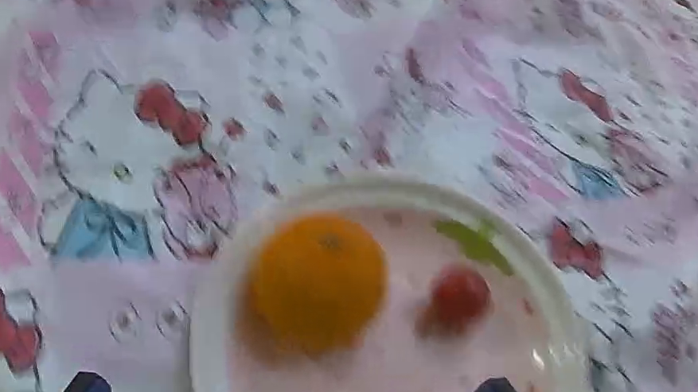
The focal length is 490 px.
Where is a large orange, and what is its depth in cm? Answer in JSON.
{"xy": [320, 274], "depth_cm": 20.8}
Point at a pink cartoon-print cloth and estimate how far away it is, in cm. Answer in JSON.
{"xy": [169, 23], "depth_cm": 31.6}
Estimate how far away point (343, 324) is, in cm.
21.5
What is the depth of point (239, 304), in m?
0.232
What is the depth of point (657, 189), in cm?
29.7
